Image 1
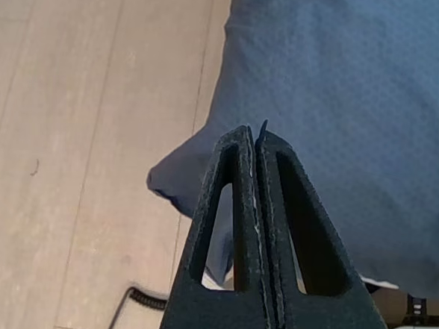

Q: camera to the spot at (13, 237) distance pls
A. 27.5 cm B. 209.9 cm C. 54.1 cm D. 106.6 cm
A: D
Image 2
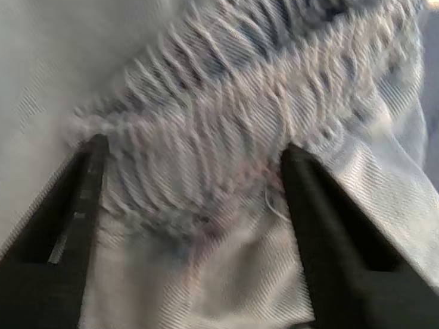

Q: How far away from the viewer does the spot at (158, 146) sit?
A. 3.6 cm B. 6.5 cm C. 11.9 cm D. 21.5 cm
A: C
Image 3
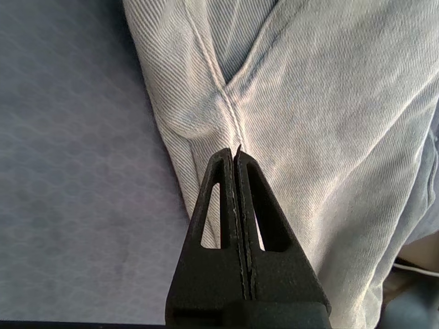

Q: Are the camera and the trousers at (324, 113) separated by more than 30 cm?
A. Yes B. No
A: B
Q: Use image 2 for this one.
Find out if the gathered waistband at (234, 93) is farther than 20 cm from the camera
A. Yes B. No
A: B
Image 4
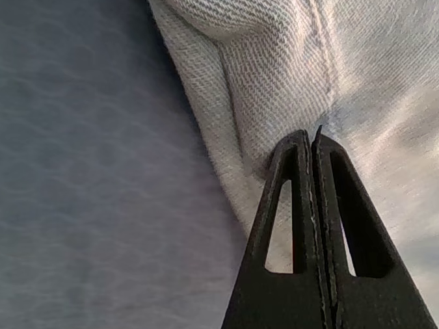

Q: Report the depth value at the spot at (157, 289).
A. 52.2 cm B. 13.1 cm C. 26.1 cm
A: B
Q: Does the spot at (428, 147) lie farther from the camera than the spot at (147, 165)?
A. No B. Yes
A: B
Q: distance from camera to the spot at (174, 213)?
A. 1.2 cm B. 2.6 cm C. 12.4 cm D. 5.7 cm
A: C
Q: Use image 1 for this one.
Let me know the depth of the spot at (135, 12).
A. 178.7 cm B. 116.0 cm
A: B
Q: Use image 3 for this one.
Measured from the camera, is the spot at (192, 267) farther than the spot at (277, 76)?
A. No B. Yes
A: A
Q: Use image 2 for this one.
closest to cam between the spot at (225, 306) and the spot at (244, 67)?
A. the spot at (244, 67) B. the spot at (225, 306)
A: A
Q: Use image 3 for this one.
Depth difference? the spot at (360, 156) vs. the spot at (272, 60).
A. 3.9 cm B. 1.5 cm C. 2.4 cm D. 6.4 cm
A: A
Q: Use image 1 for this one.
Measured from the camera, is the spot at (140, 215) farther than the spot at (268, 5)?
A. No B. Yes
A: B
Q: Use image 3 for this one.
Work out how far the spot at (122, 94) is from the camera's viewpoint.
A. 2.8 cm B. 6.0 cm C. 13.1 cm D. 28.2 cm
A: C
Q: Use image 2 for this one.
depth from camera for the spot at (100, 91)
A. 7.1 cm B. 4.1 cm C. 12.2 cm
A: C
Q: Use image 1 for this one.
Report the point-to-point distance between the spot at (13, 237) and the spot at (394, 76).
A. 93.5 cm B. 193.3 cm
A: A
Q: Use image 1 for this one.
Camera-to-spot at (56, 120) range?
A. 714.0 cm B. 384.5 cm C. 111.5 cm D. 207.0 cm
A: C
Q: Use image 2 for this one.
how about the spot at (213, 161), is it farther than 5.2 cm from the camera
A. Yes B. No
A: A
